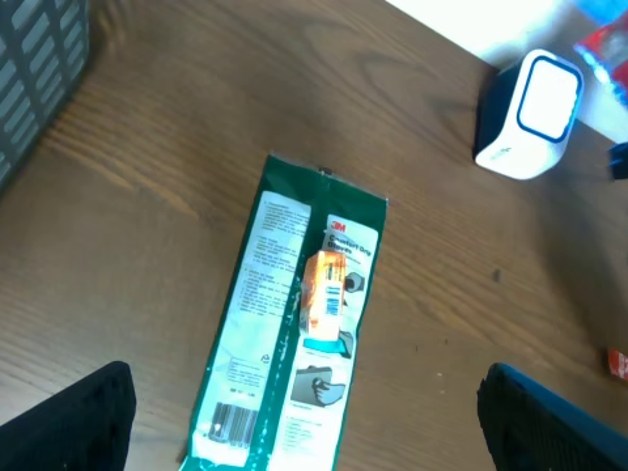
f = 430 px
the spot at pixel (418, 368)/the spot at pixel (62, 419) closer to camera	the spot at pixel (62, 419)
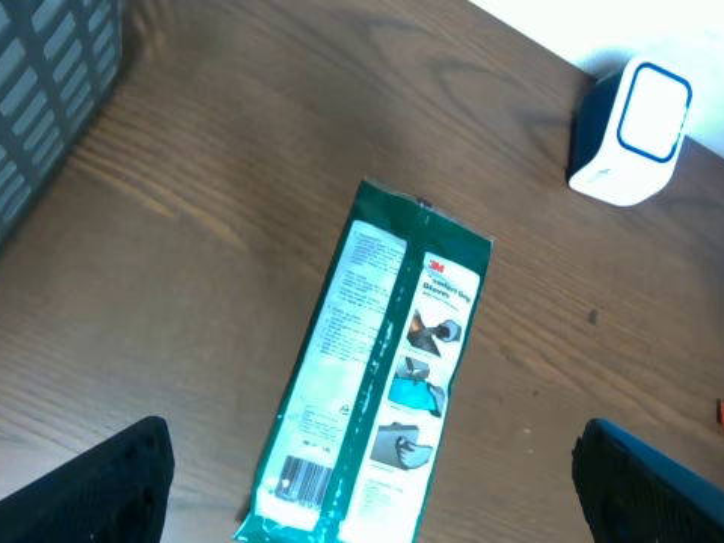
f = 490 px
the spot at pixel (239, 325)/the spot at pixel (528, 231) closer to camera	the spot at pixel (239, 325)
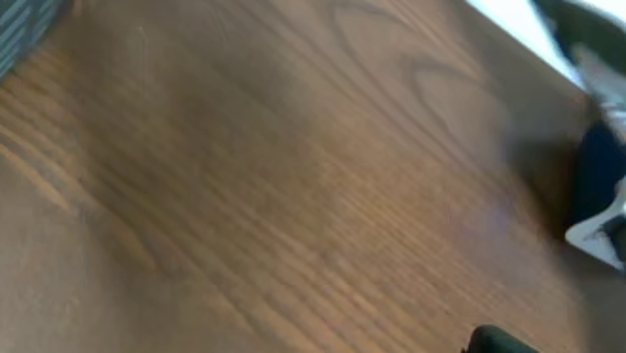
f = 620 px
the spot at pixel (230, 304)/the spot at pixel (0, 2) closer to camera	the spot at pixel (0, 2)
